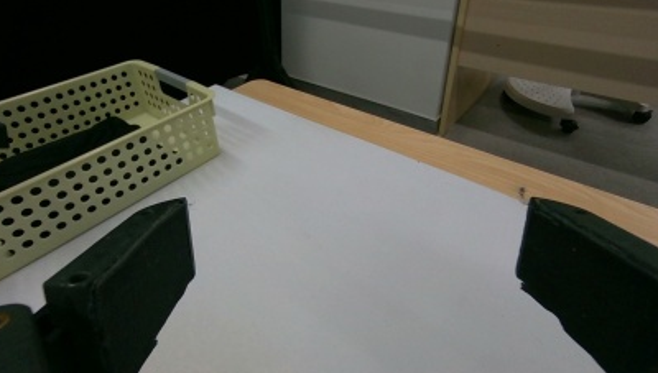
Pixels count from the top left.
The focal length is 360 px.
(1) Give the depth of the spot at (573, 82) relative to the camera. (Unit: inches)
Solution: 46.9 inches
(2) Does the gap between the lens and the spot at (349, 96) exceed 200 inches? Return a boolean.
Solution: false
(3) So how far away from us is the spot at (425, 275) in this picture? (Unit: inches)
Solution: 12.2 inches
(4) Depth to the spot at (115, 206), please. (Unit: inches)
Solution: 14.9 inches
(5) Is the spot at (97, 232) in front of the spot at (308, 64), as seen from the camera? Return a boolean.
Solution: true
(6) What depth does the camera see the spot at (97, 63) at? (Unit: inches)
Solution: 39.9 inches
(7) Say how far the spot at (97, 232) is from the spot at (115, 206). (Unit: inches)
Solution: 1.3 inches
